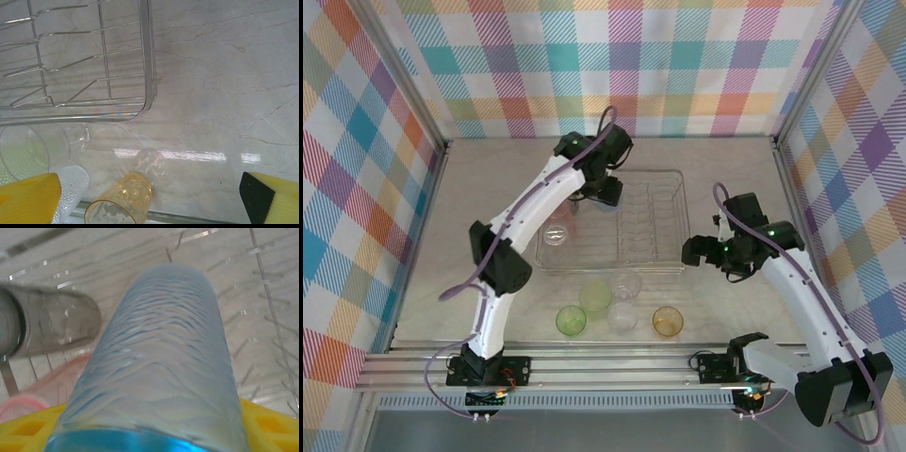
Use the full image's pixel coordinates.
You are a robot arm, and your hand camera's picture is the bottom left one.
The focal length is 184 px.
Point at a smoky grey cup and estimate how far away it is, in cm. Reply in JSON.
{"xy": [51, 326], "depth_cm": 15.9}
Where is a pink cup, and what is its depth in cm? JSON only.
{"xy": [28, 402], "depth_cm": 13.5}
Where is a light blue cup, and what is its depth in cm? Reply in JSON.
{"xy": [158, 358], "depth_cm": 6.6}
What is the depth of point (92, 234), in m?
0.28
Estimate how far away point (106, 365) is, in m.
0.07
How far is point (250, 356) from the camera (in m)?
0.27
